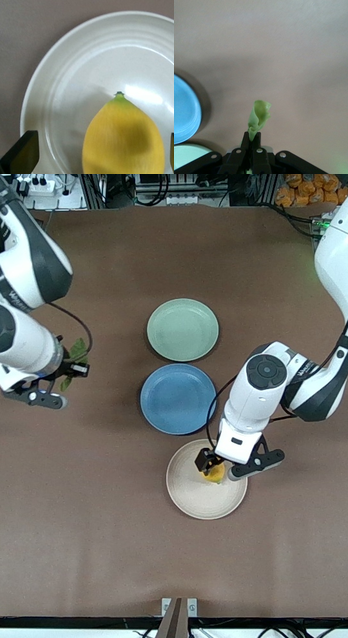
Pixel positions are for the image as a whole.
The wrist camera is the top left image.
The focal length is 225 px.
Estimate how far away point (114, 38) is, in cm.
21.2
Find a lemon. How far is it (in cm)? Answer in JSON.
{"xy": [124, 148], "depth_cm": 15.7}
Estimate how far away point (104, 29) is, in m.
0.205
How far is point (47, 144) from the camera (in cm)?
19.3
